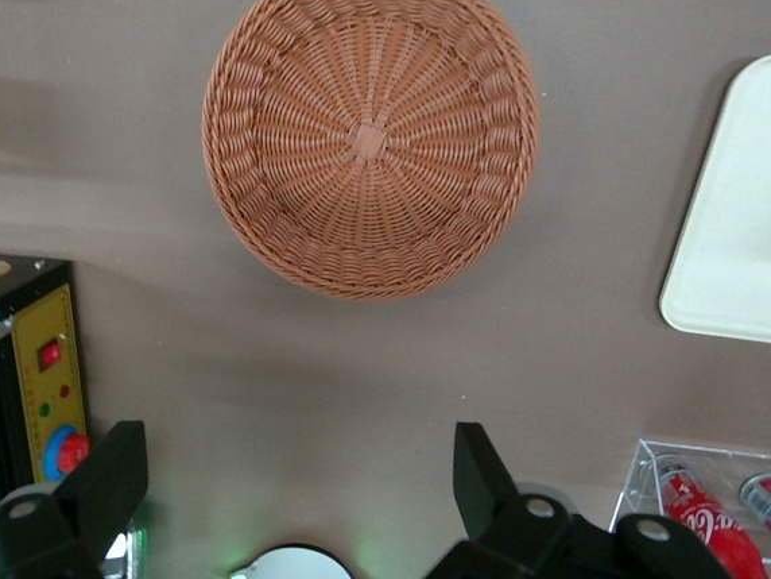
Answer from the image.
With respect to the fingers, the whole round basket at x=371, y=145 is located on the right.
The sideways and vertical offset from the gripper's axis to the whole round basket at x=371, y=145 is 4.1 cm to the right and 10.6 cm up.
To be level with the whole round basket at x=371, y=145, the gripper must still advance 35.7 cm.
